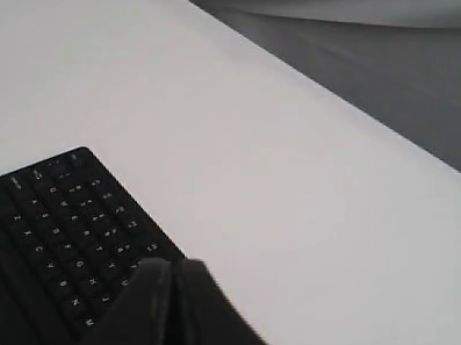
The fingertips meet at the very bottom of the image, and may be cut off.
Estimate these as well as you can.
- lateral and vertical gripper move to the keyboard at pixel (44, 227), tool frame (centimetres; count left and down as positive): (9.3, 12.5)
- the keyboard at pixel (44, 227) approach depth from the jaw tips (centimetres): 30.6
